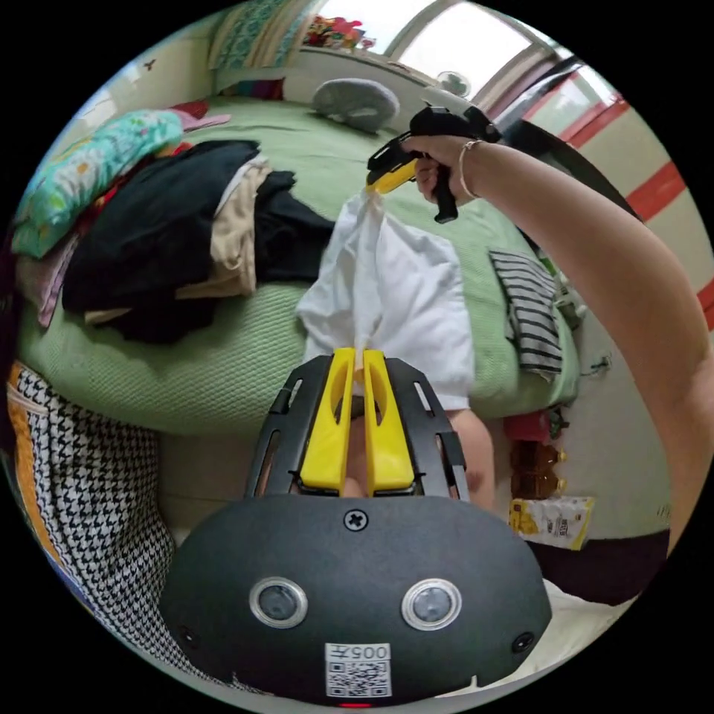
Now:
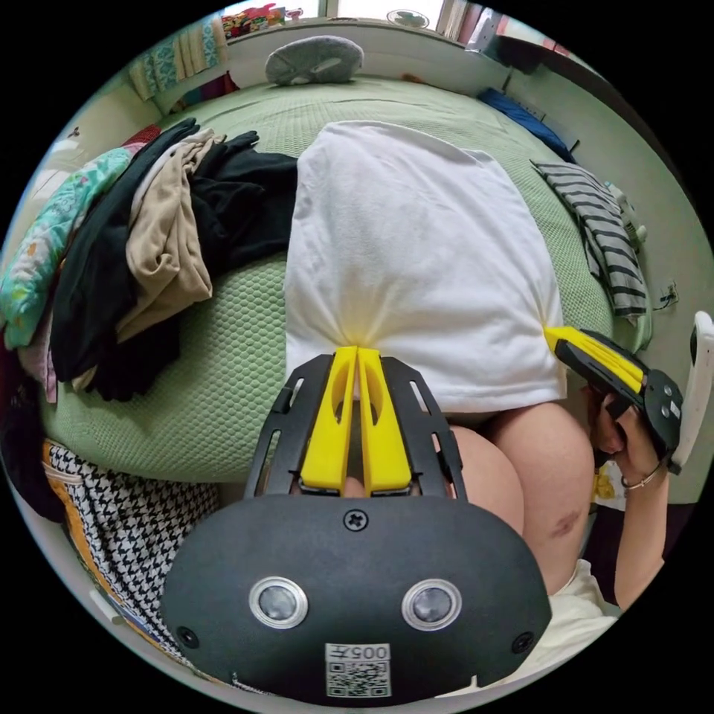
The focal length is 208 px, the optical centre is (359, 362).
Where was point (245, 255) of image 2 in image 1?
[275, 275]
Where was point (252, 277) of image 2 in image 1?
[277, 291]
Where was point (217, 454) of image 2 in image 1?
[219, 402]
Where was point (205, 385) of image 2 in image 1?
[228, 350]
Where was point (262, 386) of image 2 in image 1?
[269, 359]
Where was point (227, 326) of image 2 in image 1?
[253, 316]
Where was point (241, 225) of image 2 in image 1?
[277, 254]
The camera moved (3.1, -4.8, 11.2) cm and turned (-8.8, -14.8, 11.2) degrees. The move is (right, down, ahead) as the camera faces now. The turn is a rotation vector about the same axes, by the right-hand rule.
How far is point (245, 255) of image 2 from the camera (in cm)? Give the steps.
In image 1: (275, 275)
Lens distortion: too large to triangulate
Depth by eye ≈ 16.3 cm
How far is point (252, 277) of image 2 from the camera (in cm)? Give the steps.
In image 1: (277, 291)
Lens distortion: too large to triangulate
Depth by eye ≈ 16.8 cm
